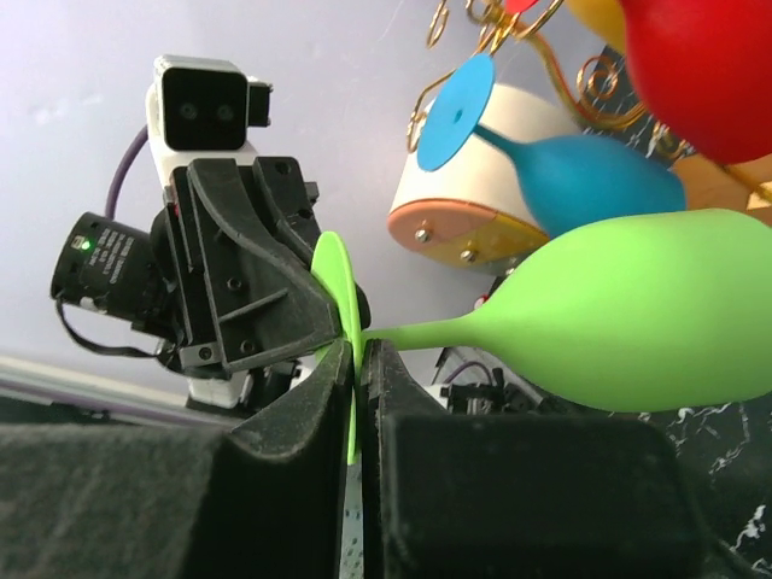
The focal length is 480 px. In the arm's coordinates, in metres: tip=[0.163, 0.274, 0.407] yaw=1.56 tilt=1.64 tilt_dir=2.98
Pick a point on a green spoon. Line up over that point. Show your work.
Green spoon: at (642, 313)
Going straight down, the gripper lands at: (361, 347)
Gap right in the image ≈ 0.048 m
Gap up in the image ≈ 0.005 m
Image right, in the arm's axes = (cos(yaw), sin(yaw)) = (cos(1.56), sin(1.56)) = (0.011, 1.000)
Image up, in the arm's axes = (-sin(yaw), cos(yaw)) = (-1.000, 0.011)
Move = gap right * image right + gap up * image up = 0.048 * (0.011, 1.000) + 0.005 * (-1.000, 0.011) = (-0.004, 0.048) m
New position = tip + move = (0.163, 0.274) + (-0.004, 0.048) = (0.159, 0.322) m
Distance to move = sqrt((-0.004)^2 + 0.048^2) = 0.048 m
Lined up before the move (within 0.02 m)? 0.048 >= 0.02, so no
